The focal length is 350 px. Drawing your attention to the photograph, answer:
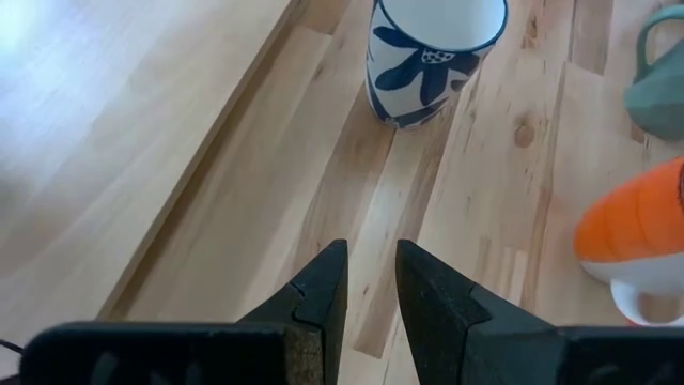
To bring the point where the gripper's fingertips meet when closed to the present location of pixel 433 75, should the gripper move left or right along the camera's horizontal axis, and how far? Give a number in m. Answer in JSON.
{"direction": "right", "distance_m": 0.047}

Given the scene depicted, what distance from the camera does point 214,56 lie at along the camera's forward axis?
254 mm

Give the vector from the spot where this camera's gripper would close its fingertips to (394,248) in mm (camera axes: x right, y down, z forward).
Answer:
(28, 21, 155)

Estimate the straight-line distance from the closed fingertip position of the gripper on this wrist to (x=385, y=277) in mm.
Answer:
154

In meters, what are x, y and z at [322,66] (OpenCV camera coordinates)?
(-0.020, -0.117, 0.314)

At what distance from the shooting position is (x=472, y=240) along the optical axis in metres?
0.27

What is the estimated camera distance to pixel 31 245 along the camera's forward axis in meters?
0.20

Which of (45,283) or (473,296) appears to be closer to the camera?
(473,296)

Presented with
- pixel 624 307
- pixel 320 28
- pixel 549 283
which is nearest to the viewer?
pixel 624 307

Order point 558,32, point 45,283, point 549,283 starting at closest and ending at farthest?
point 45,283 → point 549,283 → point 558,32

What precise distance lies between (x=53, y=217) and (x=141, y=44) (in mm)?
135

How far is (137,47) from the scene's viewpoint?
0.820 feet

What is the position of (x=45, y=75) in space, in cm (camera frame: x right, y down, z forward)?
(-20.6, -8.3, 23.6)

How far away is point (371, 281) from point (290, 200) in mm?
87

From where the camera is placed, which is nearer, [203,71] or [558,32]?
[203,71]

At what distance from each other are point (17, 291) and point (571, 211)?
0.39 metres

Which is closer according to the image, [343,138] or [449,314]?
[449,314]

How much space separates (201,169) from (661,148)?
411 millimetres

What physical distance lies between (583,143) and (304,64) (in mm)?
264

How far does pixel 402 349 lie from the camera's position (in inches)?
9.48

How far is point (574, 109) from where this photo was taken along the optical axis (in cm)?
32.6

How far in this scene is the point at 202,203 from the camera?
0.26 meters

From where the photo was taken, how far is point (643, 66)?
31.3 centimetres

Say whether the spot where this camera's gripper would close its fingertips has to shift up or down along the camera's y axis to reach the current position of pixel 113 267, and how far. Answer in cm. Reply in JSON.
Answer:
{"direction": "down", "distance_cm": 2.3}

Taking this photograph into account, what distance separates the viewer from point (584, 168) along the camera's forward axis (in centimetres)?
30.5

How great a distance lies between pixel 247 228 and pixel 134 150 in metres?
0.09

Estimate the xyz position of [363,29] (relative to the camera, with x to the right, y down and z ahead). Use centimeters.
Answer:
(1.9, -16.1, 33.4)
